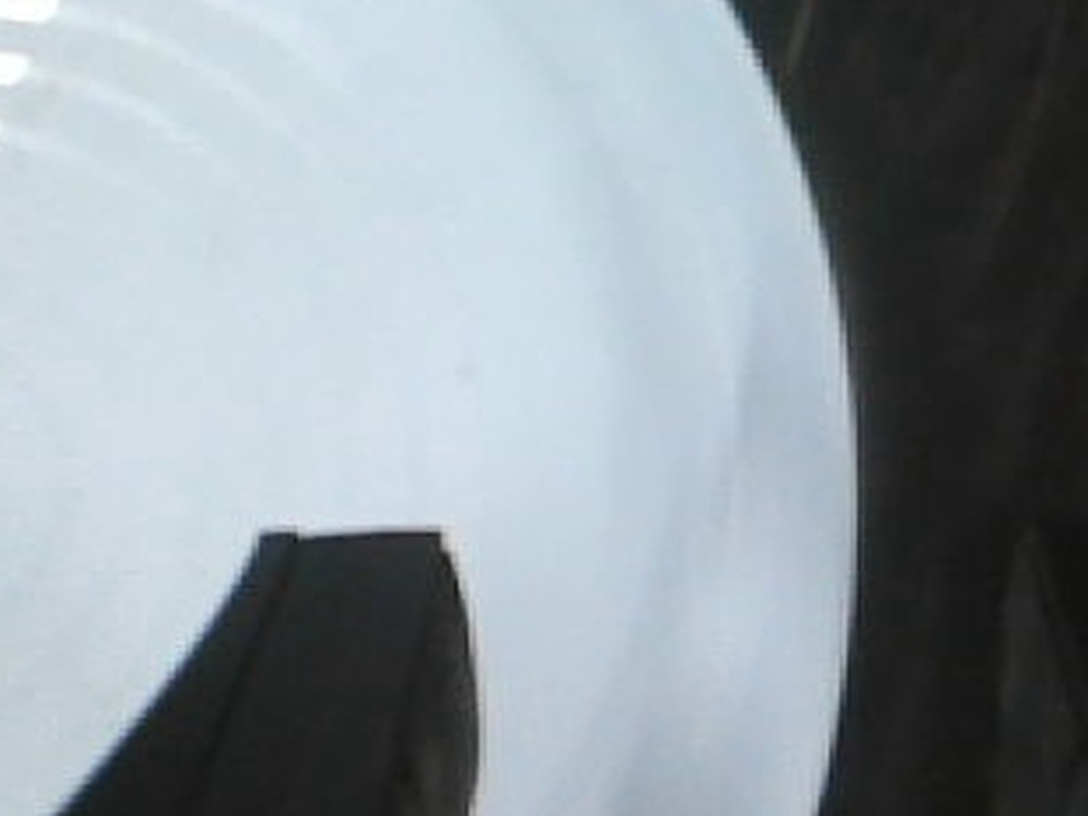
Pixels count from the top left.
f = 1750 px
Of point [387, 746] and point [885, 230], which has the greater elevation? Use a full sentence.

The one that's higher is point [387, 746].

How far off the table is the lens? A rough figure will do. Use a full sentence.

The camera is 18 centimetres above the table.

